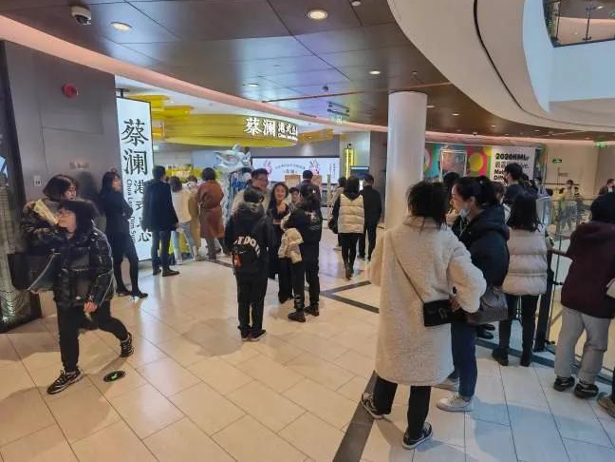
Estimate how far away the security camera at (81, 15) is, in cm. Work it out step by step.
Opposite edges: (70, 13), (91, 13)
Real size ≈ 16.5 cm
Apparent size = 91 − 70 = 21 px
Focal length ≈ 360 px
Depth = focal length × real size ÷ apparent size = 360 × 16.5 ÷ 21 = 282.9 cm
